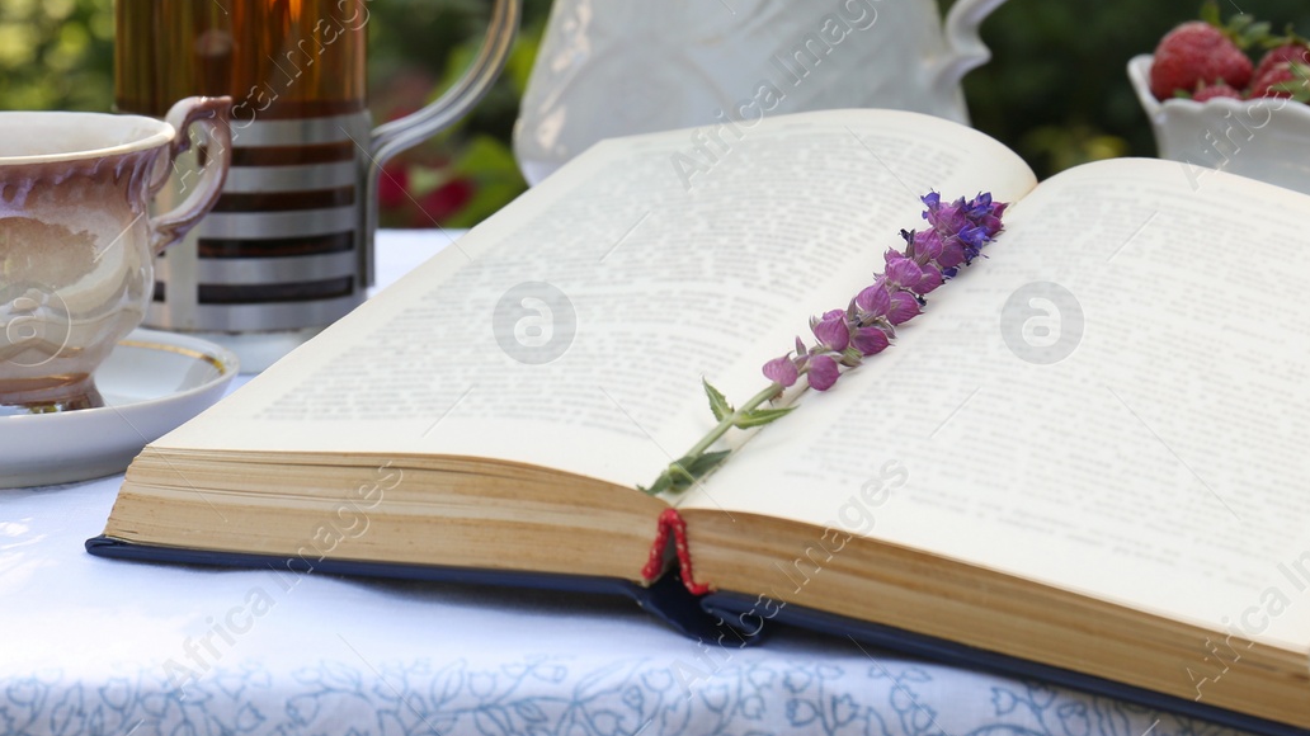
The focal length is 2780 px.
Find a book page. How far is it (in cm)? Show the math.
Location: (613, 300)
Opposite edges: (169, 446), (992, 141)
Apparent size = √((992 - 169)² + (446 - 141)²) = 878 px
Actual size ≈ 19.8 cm
Depth = focal length × actual size / apparent size = 2780 × 19.8 / 878 = 62.7 cm
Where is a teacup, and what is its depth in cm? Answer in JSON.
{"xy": [18, 245], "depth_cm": 61.6}
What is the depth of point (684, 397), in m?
0.581
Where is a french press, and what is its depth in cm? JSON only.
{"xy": [267, 3], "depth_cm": 71.3}
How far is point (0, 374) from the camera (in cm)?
62.6
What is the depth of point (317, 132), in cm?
72.0
